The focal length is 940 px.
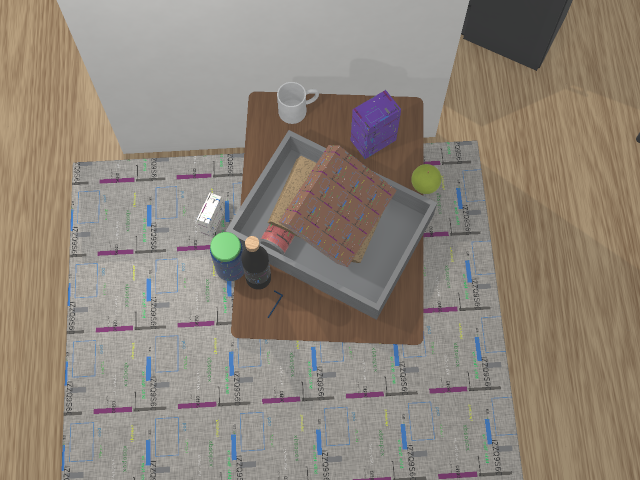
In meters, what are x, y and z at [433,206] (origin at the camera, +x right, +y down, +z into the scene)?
(0.266, -0.079, 2.207)

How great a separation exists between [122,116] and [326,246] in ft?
3.44

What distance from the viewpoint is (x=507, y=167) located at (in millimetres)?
3075

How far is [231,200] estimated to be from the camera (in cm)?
229.4

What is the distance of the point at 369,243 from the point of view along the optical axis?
225.0cm

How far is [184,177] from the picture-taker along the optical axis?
231.6cm

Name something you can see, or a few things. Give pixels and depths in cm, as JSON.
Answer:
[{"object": "mug", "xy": [293, 102], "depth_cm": 238.6}]

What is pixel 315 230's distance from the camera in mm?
2089

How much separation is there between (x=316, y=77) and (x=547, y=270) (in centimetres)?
94.5

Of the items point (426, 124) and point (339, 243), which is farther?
point (426, 124)

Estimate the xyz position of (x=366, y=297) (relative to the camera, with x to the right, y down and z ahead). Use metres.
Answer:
(0.109, 0.134, 2.202)

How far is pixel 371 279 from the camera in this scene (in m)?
2.22

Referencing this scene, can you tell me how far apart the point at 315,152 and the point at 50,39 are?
141.6 cm

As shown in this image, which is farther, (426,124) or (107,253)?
(426,124)

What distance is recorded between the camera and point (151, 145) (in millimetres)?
3048

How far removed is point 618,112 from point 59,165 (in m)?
1.86

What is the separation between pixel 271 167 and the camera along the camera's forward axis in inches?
88.42

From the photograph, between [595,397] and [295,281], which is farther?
[595,397]
